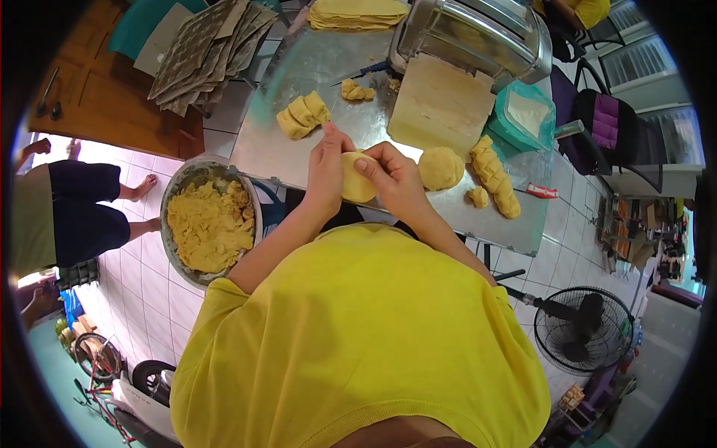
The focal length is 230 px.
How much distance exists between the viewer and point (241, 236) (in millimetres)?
646

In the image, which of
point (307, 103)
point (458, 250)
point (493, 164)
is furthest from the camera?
point (493, 164)

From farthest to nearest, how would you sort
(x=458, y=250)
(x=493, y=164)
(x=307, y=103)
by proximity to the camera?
(x=493, y=164)
(x=307, y=103)
(x=458, y=250)

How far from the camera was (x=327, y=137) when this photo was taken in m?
0.24

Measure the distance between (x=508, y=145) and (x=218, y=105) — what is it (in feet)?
4.20

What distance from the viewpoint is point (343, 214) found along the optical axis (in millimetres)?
906

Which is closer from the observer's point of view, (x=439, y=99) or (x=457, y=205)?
(x=439, y=99)

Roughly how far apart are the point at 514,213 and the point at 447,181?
0.600 feet

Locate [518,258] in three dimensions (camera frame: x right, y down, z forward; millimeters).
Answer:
(912, 188, 1106)

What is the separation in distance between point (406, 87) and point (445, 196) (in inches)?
8.27

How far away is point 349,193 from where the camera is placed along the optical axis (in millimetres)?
304

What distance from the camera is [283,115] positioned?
344mm

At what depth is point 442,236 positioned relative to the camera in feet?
0.94

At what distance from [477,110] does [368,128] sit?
20.8 centimetres

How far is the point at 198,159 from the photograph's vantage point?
1.820 ft

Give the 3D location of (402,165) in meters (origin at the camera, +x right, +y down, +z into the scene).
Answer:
(0.047, -0.071, 0.257)

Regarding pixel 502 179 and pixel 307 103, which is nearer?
pixel 307 103

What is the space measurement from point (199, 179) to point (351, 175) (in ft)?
2.06

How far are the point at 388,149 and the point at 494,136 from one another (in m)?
0.31

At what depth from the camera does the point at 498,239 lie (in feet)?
1.39

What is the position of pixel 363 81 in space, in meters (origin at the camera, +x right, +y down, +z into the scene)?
(0.004, -0.400, 0.544)

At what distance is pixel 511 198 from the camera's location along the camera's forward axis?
383 millimetres
